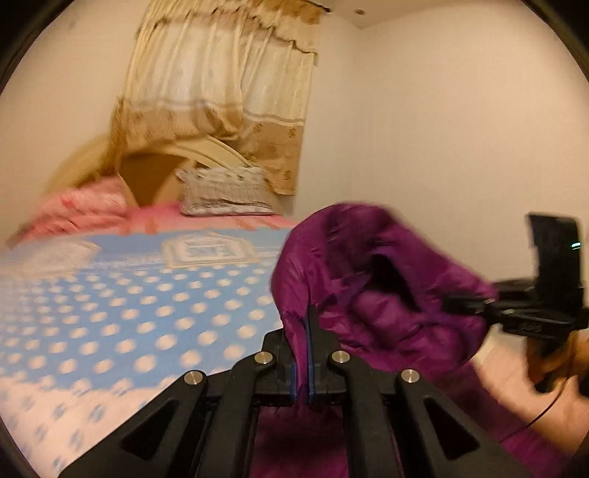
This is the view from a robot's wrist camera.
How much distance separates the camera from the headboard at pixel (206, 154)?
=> Around 1270 millimeters
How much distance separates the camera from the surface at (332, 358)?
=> Around 71 millimeters
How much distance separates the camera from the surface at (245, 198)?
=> Around 1297 millimeters
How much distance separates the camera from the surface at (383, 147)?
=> Around 1543 millimeters
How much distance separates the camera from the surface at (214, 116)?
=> Around 1163 millimeters
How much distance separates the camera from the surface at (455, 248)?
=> Around 1154 millimeters
